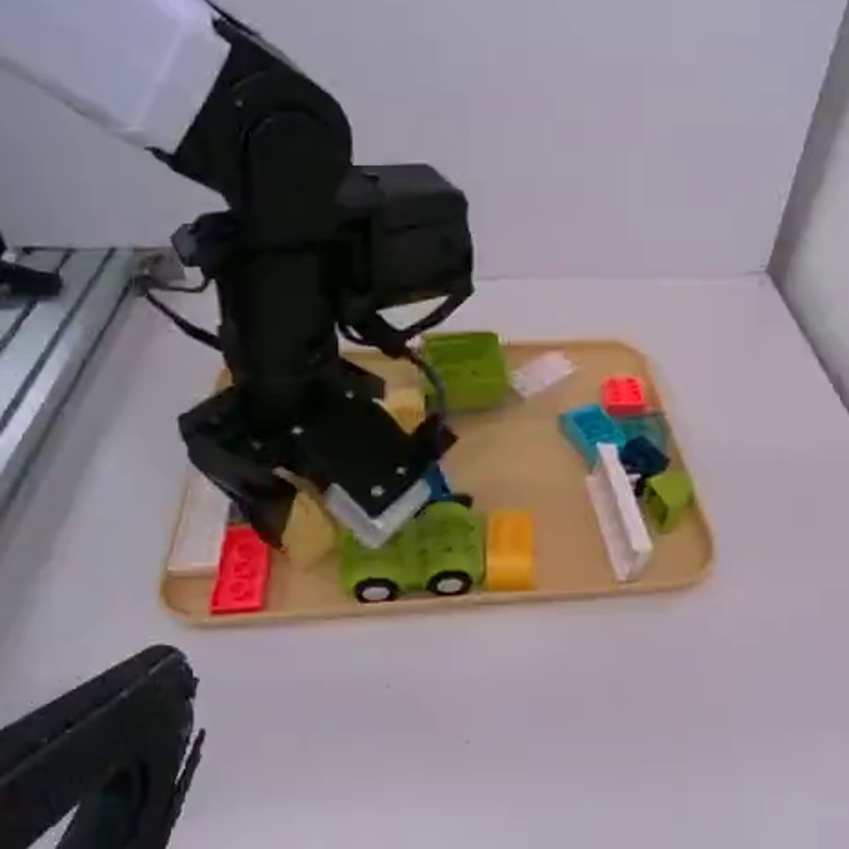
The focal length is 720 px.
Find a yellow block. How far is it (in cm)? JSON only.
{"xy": [509, 526], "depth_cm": 50.0}
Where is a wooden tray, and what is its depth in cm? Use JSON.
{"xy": [513, 459], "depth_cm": 57.4}
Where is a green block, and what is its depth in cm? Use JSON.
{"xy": [468, 362], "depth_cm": 60.5}
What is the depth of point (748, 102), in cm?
66.4
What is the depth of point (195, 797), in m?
0.387
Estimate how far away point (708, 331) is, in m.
0.717
